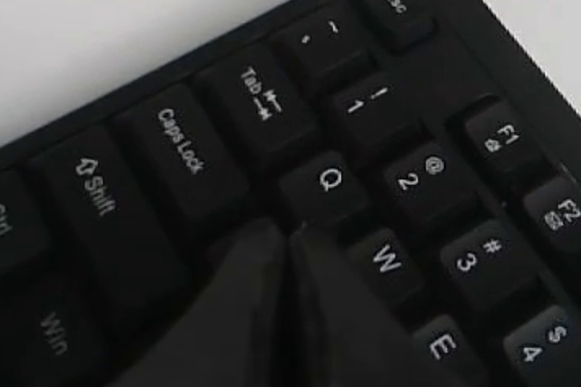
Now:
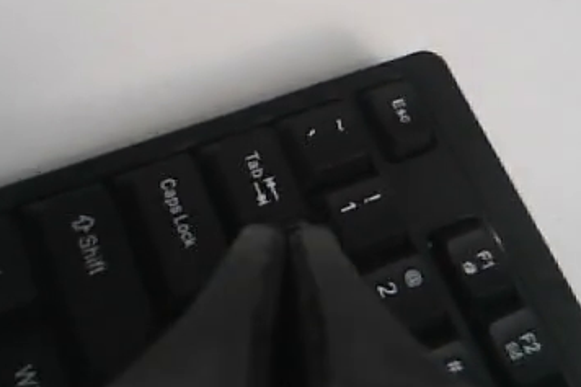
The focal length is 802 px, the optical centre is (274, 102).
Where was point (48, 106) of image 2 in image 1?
[43, 67]
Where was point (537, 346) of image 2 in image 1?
[578, 213]
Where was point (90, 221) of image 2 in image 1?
[93, 163]
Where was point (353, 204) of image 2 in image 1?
[360, 103]
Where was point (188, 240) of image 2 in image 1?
[195, 166]
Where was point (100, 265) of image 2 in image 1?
[110, 204]
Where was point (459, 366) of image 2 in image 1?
[496, 246]
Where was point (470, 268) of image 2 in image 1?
[493, 145]
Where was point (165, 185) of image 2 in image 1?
[163, 116]
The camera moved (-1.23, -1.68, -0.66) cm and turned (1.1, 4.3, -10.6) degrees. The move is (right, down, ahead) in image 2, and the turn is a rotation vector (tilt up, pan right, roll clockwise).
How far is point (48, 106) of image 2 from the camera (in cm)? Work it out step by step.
In image 1: (43, 67)
Lens distortion: small
Corrected for the turn = (43, 67) rotated by (-1.1, -4.3, 10.6) degrees = (-14, 33)
Parallax in y = 33 − 106 = -73 px
Pixels from centre = 33 − 102 = -69 px
Depth = (focal length × move down − pixels from centre × move ahead) / parallax = (802 × (-1.68) − (-69) × (-0.66)) / (-73) = (-1347.36 − 45.54) / (-73) = -1392.9 / (-73) = 19.1 cm
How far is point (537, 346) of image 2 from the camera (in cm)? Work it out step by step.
In image 1: (578, 213)
Lens distortion: small
Corrected for the turn = (578, 213) rotated by (-1.1, -4.3, 10.6) degrees = (486, 273)
Parallax in y = 273 − 346 = -73 px
Pixels from centre = 273 − 102 = 171 px
Depth = (focal length × move down − pixels from centre × move ahead) / parallax = (802 × (-1.68) − 171 × (-0.66)) / (-73) = (-1347.36 − (-112.86)) / (-73) = -1234.5 / (-73) = 16.9 cm
